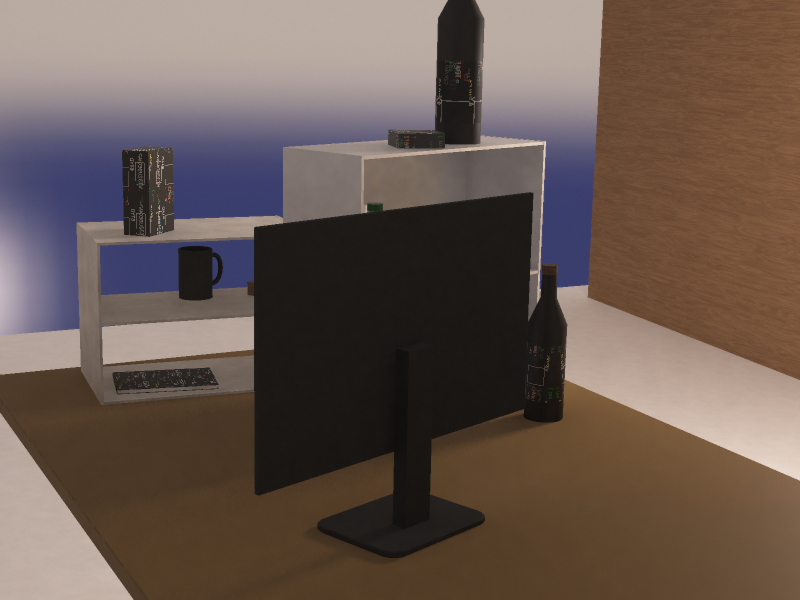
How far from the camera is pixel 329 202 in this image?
2.237m

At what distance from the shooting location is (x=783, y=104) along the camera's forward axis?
6.134m

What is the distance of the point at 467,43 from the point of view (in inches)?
94.20

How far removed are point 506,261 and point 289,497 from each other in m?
0.509

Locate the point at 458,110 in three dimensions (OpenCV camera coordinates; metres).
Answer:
(0.110, -0.356, 2.417)

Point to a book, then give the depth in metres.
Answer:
(164,380), 2.652 metres

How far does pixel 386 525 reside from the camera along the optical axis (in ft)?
6.280

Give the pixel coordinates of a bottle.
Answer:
(546, 354)

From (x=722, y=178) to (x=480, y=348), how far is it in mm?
4898

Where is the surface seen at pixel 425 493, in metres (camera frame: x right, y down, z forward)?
(0.038, 0.289, 1.926)

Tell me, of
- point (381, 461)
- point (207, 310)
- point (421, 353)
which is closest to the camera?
point (421, 353)

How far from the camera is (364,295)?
1799 mm

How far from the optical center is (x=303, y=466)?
1.762 meters

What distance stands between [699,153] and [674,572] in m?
5.262

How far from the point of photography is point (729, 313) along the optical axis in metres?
6.623

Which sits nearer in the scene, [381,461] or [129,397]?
[381,461]

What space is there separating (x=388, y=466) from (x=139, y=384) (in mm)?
668

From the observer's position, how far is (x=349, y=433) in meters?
1.820

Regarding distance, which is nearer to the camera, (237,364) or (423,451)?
(423,451)
